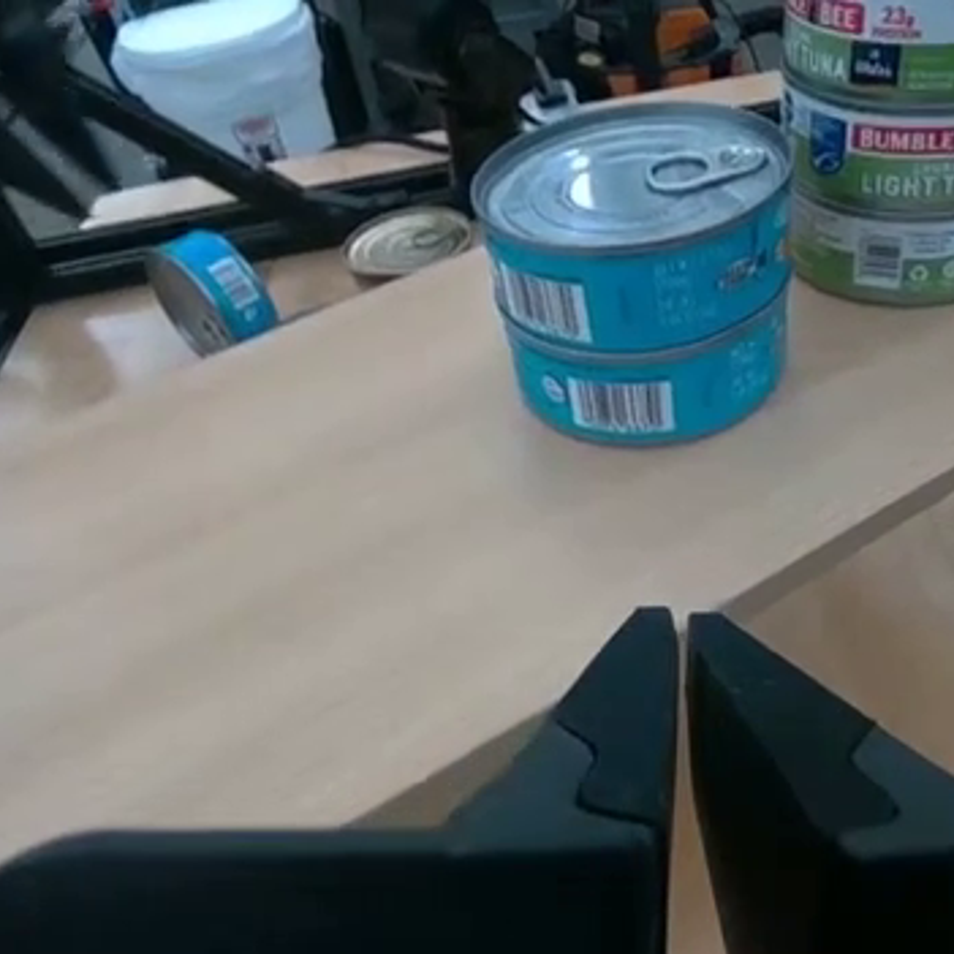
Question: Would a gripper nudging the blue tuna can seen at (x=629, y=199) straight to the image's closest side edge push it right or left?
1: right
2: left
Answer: 1

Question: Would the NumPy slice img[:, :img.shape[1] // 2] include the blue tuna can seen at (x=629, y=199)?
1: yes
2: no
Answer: 2

